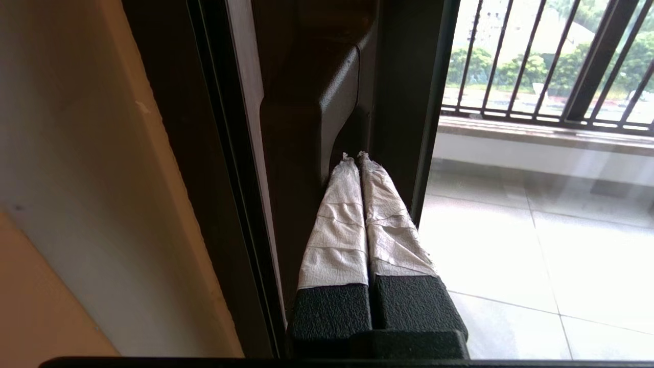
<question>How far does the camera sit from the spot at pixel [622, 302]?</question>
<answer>Approximately 120.8 cm</answer>
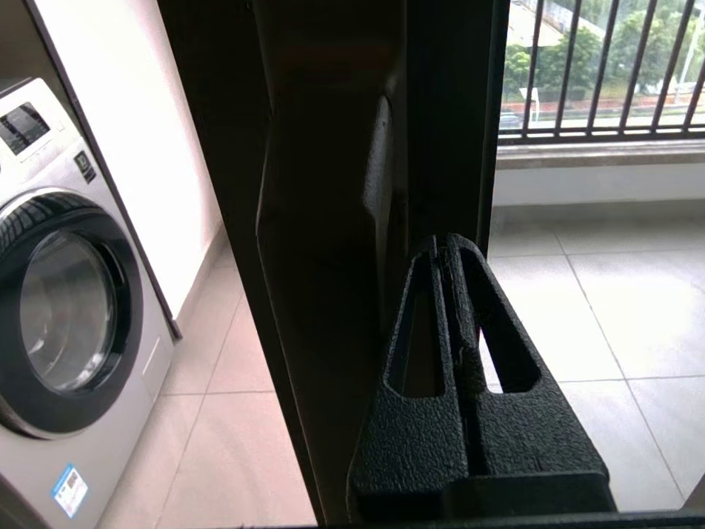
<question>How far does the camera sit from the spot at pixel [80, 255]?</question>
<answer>Approximately 103.6 cm</answer>
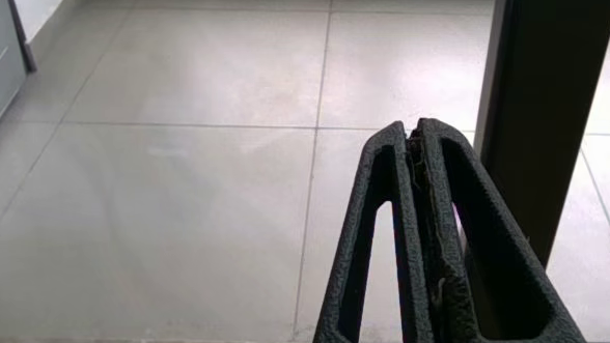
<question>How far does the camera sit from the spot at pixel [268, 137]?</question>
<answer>Approximately 149.3 cm</answer>
